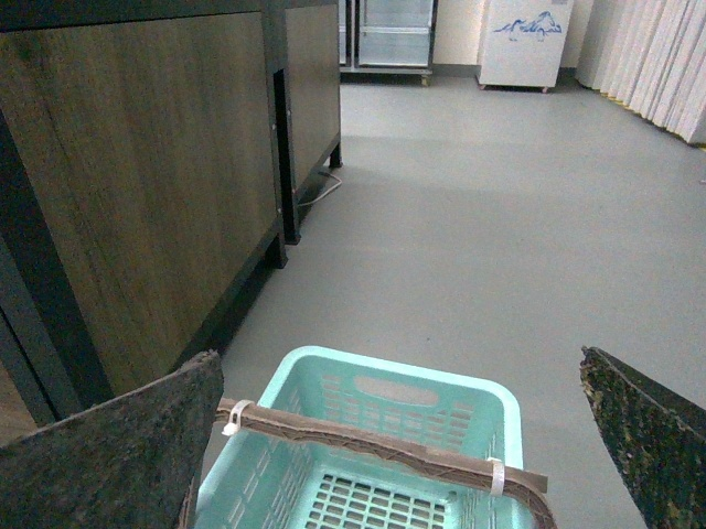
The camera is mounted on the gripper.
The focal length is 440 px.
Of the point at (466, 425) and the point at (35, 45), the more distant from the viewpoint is the point at (466, 425).
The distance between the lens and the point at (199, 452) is 3.6 inches.
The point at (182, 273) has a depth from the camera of 24.4 inches.
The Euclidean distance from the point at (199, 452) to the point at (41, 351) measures 16.0 inches.
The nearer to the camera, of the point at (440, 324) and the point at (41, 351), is the point at (41, 351).
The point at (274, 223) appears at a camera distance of 39.0 inches.
